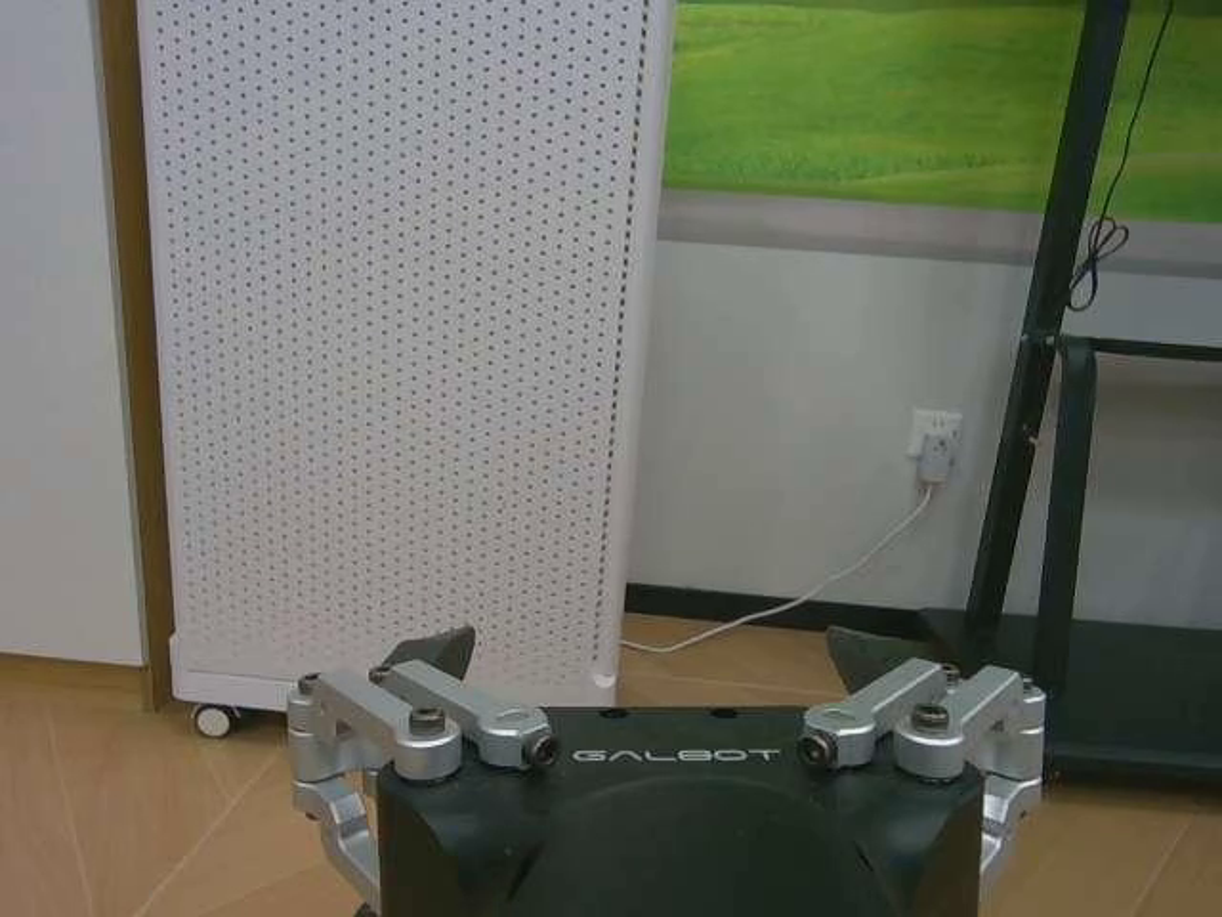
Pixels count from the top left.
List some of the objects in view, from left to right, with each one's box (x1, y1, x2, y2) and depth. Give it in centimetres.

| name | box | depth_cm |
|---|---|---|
| white pegboard panel | [141, 0, 672, 701] | 80.2 |
| green grass picture | [666, 0, 1222, 222] | 120.8 |
| white wall socket | [907, 409, 962, 458] | 132.2 |
| white power adapter | [916, 434, 957, 485] | 130.5 |
| black metal frame | [922, 0, 1222, 783] | 107.7 |
| black cable | [1067, 0, 1174, 311] | 117.5 |

